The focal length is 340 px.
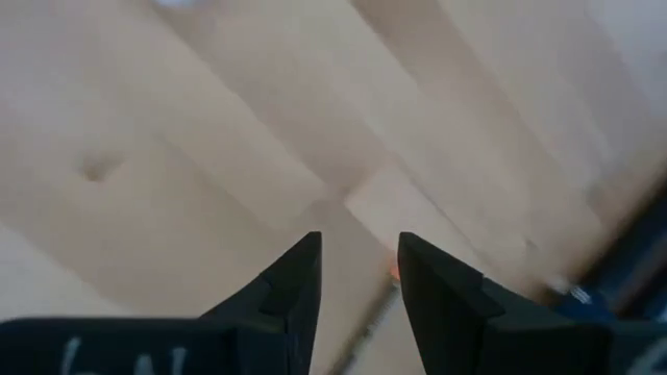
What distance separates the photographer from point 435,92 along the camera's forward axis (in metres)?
0.234

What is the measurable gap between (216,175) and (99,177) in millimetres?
69

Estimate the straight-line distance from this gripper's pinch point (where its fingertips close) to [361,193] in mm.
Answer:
125

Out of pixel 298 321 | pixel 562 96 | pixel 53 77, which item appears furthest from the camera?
pixel 562 96

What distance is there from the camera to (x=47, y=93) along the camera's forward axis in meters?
0.193

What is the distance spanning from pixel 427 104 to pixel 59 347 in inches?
9.21

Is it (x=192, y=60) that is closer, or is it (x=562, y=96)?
(x=192, y=60)

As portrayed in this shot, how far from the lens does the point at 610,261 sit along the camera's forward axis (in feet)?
0.899

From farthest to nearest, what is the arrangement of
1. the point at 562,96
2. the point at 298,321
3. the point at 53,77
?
1. the point at 562,96
2. the point at 53,77
3. the point at 298,321

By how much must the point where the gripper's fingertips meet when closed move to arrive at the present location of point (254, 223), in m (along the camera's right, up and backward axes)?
(-0.061, -0.005, -0.114)

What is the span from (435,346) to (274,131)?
168 millimetres

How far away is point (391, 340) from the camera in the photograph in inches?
9.89

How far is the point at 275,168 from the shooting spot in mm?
221

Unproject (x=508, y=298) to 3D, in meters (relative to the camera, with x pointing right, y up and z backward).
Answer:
(0.033, -0.021, -0.062)

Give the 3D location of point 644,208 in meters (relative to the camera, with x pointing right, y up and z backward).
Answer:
(0.263, -0.018, -0.279)

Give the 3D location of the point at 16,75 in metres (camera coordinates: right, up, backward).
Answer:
(-0.178, 0.063, -0.189)

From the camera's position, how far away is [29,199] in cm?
19.8

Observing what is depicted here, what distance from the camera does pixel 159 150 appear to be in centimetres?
20.7

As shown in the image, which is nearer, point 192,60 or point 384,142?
point 192,60

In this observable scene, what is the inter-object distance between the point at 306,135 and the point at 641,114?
270 mm

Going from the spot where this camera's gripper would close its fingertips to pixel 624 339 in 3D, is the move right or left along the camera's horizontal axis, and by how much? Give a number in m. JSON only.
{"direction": "right", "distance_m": 0.020}

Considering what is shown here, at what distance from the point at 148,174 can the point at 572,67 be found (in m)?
0.311

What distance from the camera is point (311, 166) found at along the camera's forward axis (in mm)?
225

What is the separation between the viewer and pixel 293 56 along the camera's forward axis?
0.704 feet

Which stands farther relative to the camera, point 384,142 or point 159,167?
point 384,142

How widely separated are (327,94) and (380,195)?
0.078 meters

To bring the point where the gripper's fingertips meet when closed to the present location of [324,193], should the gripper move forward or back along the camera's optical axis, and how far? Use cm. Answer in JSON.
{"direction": "forward", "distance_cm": 11.9}
